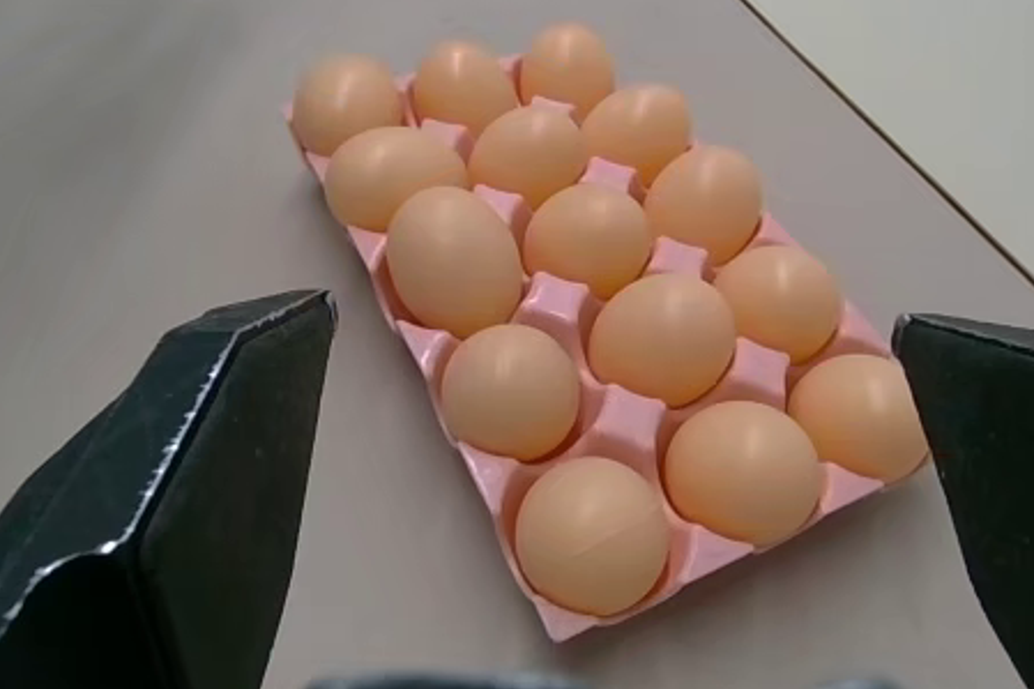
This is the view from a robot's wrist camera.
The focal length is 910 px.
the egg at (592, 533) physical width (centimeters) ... 4
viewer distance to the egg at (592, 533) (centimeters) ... 22
